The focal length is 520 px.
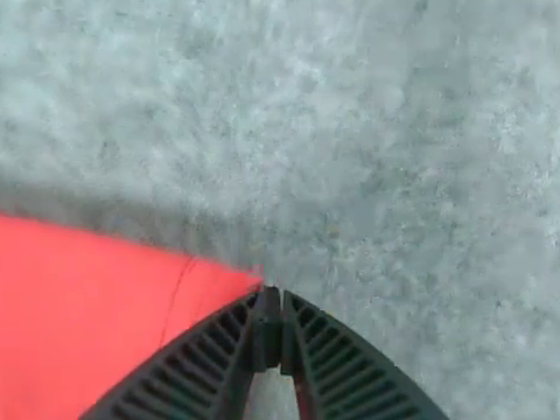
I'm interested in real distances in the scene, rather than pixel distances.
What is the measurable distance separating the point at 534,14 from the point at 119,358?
0.181 m

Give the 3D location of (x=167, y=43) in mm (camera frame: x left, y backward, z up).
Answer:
(34, -164, 51)

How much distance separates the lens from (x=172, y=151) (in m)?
0.163

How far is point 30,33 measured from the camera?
0.157 metres

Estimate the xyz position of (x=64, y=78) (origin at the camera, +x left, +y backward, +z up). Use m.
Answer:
(0.062, -0.158, 0.038)

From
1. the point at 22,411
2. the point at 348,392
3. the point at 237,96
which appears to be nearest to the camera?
the point at 348,392

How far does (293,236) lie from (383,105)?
5.4cm

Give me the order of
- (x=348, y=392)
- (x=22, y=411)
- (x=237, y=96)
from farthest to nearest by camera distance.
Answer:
(x=237, y=96) → (x=22, y=411) → (x=348, y=392)

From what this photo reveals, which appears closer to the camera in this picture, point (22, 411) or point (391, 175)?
point (22, 411)

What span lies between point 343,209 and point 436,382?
67mm

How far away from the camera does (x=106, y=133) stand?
15.9cm

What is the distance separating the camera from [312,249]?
0.170 m

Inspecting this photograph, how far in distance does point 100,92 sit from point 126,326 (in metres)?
0.068

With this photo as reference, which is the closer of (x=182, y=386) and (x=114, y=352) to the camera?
(x=182, y=386)

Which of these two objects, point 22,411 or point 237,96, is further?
point 237,96

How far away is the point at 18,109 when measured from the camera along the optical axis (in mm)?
155

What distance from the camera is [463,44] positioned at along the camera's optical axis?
182mm

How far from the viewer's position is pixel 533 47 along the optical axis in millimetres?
187

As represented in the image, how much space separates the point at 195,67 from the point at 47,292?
78mm

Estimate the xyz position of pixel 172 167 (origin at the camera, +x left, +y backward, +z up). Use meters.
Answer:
(0.033, -0.162, 0.013)

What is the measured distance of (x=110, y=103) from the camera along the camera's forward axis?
160 mm

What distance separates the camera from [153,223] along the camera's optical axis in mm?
161

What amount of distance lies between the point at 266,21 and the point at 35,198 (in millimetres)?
88
